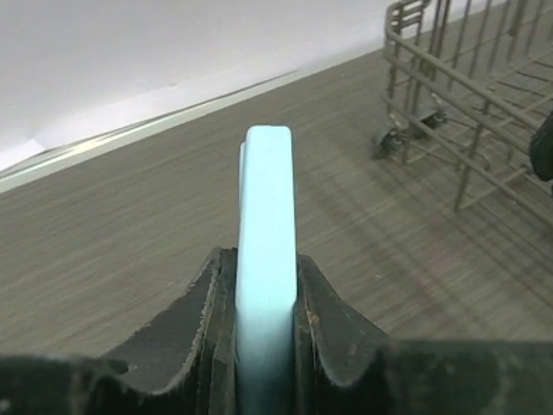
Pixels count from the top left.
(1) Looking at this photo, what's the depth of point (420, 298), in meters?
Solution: 0.431 meters
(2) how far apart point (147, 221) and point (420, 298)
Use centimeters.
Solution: 24.3 centimeters
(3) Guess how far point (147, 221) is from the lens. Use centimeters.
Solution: 49.3 centimeters
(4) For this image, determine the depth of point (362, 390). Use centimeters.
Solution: 4.2 centimeters
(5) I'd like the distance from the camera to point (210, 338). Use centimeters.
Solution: 9.0 centimeters
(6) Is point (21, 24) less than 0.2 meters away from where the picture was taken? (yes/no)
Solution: No
